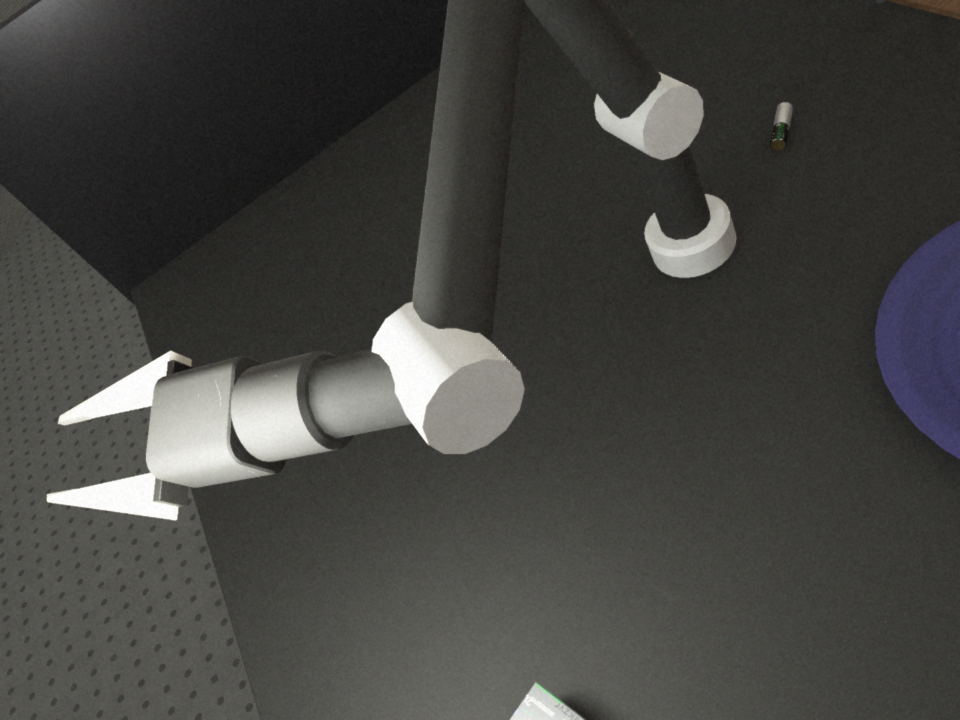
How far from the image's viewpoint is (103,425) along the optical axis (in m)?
2.473

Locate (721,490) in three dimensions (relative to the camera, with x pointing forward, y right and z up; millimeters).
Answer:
(613, 172, -93)

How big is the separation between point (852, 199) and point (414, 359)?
48.0cm

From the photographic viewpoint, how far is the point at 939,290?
0.622 meters

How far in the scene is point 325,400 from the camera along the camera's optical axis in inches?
17.30

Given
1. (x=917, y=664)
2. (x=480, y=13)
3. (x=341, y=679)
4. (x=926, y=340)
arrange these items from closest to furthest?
(x=480, y=13)
(x=917, y=664)
(x=926, y=340)
(x=341, y=679)

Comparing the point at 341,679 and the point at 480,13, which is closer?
the point at 480,13

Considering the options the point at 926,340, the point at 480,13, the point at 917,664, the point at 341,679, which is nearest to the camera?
the point at 480,13

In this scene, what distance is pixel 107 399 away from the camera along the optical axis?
1.788 ft

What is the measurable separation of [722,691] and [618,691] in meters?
0.066

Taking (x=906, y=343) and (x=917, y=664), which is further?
(x=906, y=343)

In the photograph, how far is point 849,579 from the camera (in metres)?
0.542

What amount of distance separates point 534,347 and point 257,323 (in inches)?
13.99

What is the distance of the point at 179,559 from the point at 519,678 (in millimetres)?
1636

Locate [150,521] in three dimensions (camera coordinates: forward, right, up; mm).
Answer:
(2151, -824, -404)

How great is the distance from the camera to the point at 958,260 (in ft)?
2.062

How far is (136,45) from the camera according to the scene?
3.136ft

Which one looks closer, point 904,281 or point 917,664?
point 917,664

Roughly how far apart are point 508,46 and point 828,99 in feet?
1.508

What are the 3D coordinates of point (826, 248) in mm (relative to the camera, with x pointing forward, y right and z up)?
(700, 282, 91)

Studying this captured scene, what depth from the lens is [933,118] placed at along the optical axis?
2.409ft

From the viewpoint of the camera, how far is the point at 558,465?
2.240 feet

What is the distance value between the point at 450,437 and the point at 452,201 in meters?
0.119
